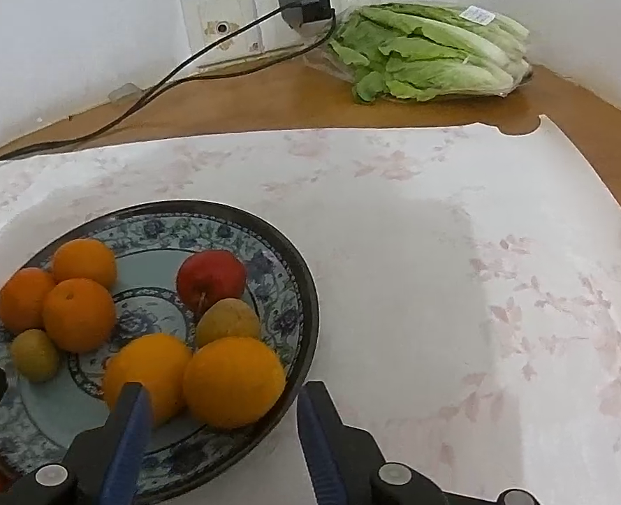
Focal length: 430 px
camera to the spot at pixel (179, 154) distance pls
33.1 centimeters

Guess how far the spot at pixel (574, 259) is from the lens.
21.4 centimeters

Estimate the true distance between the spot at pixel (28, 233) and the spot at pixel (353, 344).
24.1 centimeters

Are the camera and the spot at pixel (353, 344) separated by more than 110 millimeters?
Yes

